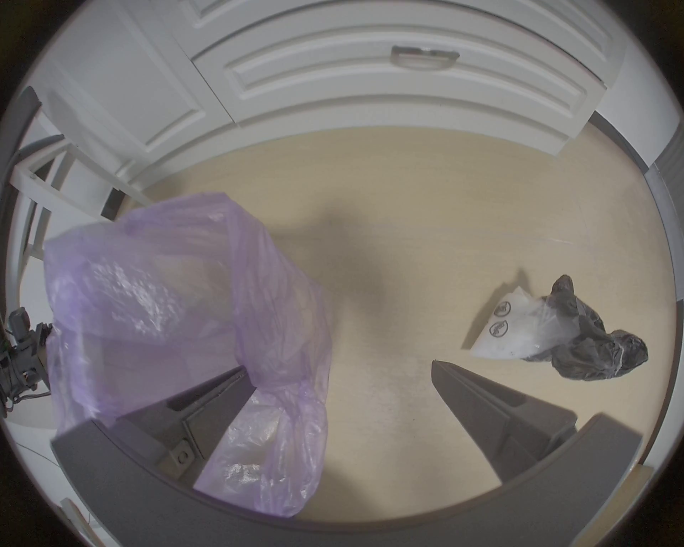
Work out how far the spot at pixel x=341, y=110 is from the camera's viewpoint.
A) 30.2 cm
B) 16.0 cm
A
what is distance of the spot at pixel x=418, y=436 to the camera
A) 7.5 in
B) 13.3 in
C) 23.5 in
A
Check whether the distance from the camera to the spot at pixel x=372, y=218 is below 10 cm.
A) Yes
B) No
B
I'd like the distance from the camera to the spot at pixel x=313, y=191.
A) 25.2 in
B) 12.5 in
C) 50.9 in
B
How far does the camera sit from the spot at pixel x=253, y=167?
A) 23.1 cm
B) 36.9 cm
B
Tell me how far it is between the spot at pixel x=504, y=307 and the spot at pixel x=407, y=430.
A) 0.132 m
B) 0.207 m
B
